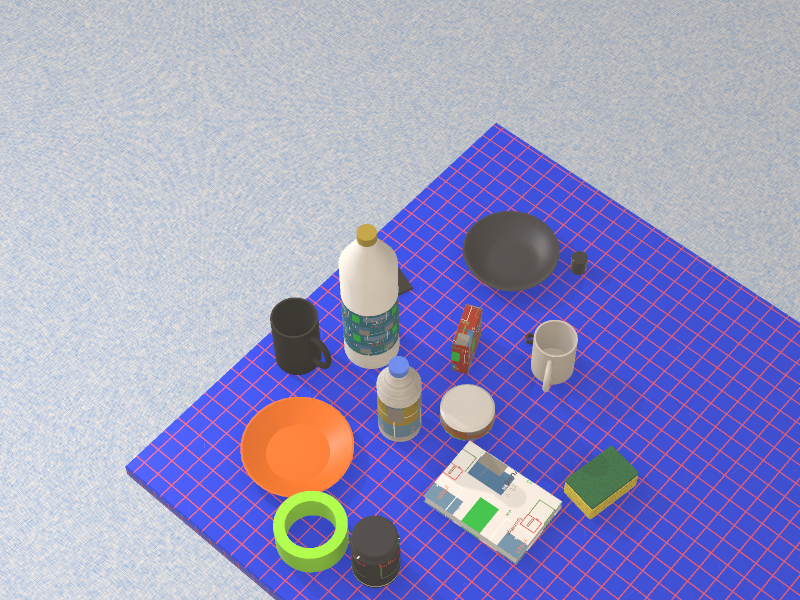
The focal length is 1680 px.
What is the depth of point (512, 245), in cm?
278.2
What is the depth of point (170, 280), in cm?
373.1
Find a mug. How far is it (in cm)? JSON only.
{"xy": [553, 352], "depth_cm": 266.8}
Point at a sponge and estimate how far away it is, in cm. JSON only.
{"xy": [600, 482], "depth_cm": 250.1}
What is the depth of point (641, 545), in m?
2.49
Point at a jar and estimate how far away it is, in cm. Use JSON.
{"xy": [375, 551], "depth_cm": 237.2}
